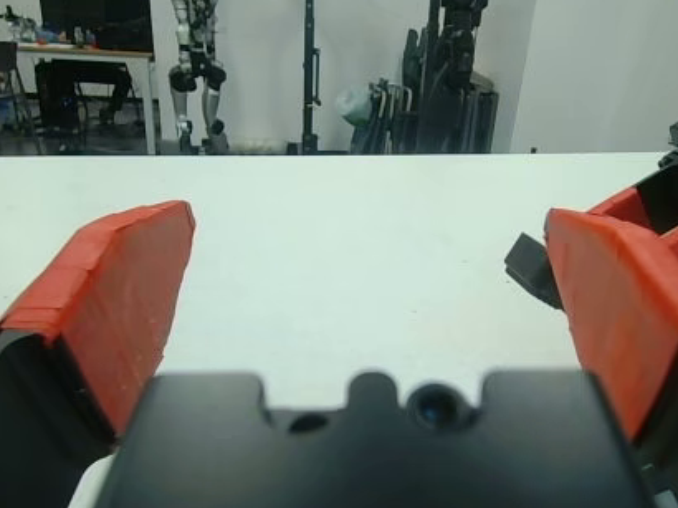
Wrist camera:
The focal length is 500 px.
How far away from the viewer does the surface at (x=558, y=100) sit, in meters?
Around 2.710 m.

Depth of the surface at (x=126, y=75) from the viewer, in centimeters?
Around 291.8 cm.

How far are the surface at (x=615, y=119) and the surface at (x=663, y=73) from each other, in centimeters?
Around 35.5 cm.

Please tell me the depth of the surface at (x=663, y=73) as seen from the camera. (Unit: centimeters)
Around 271.9 cm.

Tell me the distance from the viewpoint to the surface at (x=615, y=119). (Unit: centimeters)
Around 278.9 cm.

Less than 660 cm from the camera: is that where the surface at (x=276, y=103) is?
Yes.

